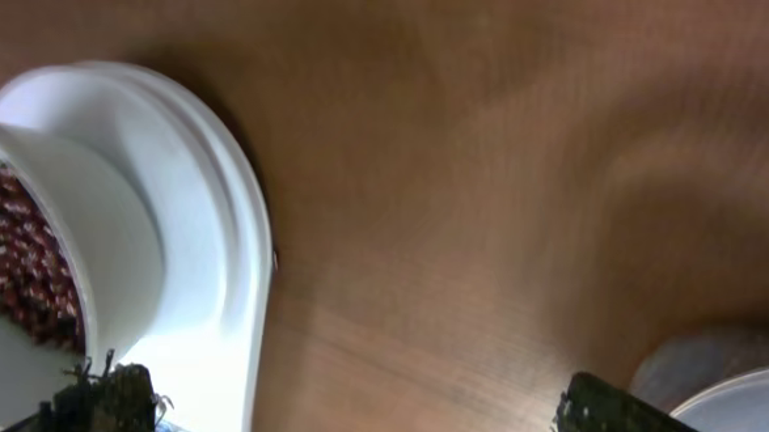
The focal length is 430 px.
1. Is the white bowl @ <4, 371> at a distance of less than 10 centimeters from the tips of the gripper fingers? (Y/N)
N
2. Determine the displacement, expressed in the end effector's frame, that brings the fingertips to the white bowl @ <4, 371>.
Left 15.4 centimeters, down 5.7 centimeters, forward 6.6 centimeters
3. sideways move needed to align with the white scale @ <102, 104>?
Left 10.3 centimeters
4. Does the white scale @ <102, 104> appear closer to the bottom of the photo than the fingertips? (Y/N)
N
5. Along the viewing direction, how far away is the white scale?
16.6 centimeters
